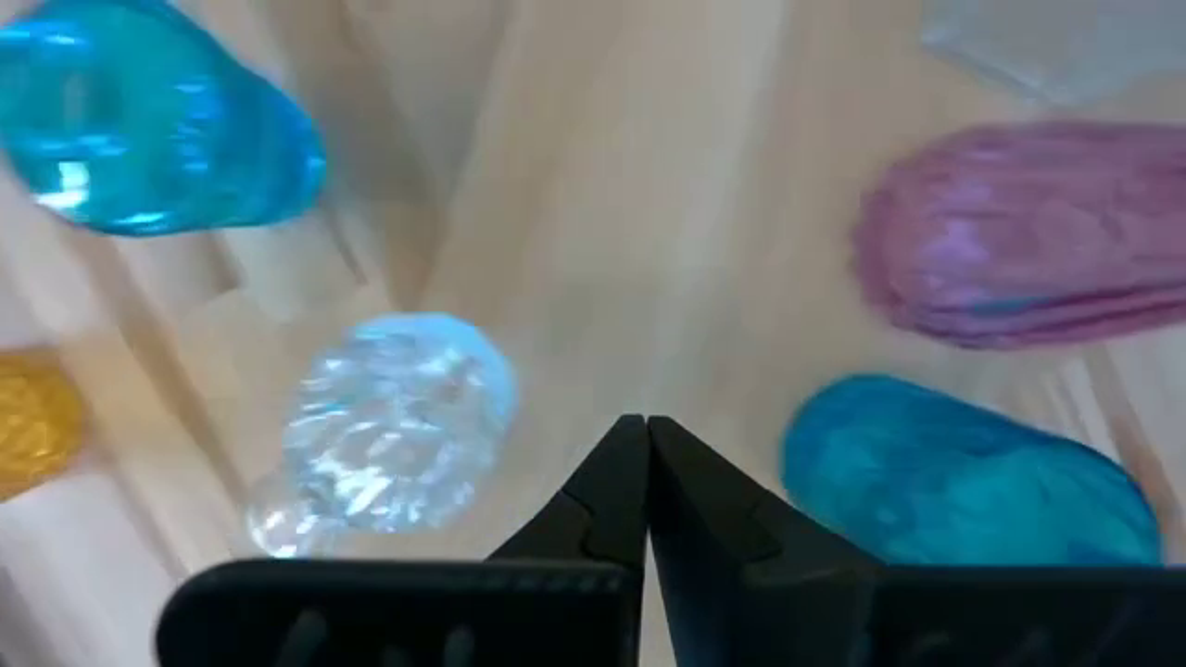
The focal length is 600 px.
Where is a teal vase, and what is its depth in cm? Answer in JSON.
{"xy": [158, 145], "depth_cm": 16.3}
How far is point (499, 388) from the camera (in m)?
0.208
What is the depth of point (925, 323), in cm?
18.4
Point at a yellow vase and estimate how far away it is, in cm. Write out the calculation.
Location: (39, 397)
Opposite edges: (41, 362), (41, 480)
Size in pixels = 480 - 362 = 118 px
True size ≈ 5.0 cm
Distance = focal length * true size / size in pixels = 600 * 5.0 / 118 = 25.4 cm
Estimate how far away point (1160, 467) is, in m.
0.265
